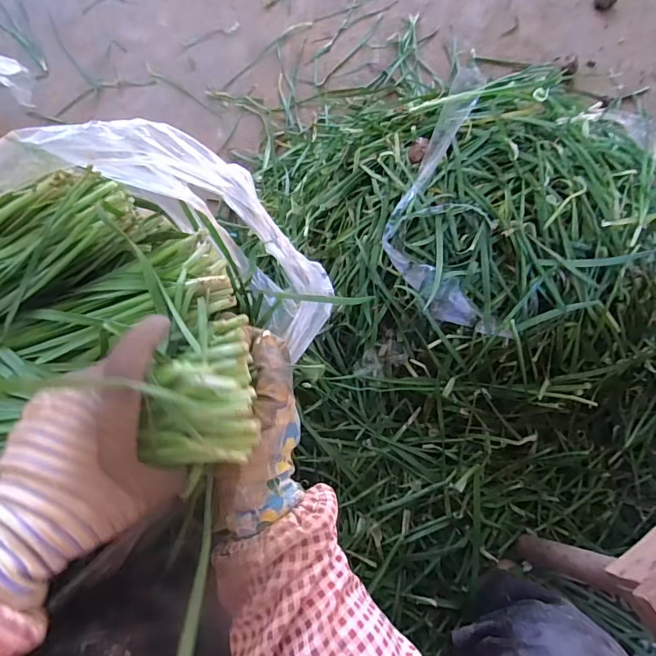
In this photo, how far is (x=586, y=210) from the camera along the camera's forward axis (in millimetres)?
531

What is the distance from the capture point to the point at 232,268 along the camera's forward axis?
0.392m

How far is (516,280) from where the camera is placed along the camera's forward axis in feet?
1.797

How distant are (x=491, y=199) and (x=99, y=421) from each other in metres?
0.507

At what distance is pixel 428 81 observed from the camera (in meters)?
0.953

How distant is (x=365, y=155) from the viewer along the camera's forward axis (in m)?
0.638

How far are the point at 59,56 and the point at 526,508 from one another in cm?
132.3

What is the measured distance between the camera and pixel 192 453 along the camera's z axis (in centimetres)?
26.7

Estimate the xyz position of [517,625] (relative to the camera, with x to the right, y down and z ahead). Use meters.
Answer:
(0.145, 0.229, 0.326)

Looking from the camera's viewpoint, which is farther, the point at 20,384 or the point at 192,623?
the point at 20,384

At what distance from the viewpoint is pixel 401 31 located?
99.6 cm

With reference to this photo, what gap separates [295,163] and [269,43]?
352 millimetres

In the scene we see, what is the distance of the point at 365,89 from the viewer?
0.956 metres

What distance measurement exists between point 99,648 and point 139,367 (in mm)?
189

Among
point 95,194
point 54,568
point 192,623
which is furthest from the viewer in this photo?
point 95,194

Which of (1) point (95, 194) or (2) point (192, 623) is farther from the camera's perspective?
(1) point (95, 194)

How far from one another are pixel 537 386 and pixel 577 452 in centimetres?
15.7

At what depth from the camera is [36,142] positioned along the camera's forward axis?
13.10 inches

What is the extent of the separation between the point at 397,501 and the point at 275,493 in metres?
0.388

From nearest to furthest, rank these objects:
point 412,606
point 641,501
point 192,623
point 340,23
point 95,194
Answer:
1. point 192,623
2. point 95,194
3. point 412,606
4. point 641,501
5. point 340,23

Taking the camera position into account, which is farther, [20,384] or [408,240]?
[408,240]

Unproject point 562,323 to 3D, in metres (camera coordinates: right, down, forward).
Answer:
(0.301, -0.006, 0.545)

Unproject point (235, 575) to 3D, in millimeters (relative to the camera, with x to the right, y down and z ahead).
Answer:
(-62, 164, 281)
